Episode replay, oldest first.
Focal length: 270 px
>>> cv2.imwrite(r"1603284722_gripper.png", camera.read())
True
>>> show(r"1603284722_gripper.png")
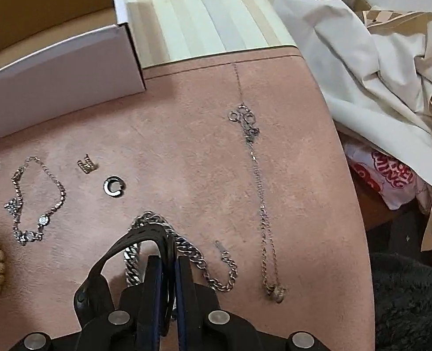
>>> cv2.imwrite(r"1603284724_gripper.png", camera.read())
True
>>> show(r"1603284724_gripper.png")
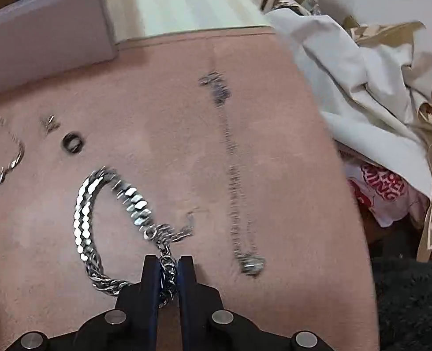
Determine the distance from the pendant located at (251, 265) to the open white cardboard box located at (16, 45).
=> 20.3 cm
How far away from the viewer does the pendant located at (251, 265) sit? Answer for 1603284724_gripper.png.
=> 13.5 cm
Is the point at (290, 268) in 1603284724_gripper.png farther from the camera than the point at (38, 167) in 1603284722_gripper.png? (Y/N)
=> N
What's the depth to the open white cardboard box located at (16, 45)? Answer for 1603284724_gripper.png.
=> 13.1 cm
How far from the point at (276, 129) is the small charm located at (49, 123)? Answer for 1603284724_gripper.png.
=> 14.9 cm
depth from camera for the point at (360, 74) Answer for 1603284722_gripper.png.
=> 49.7 cm
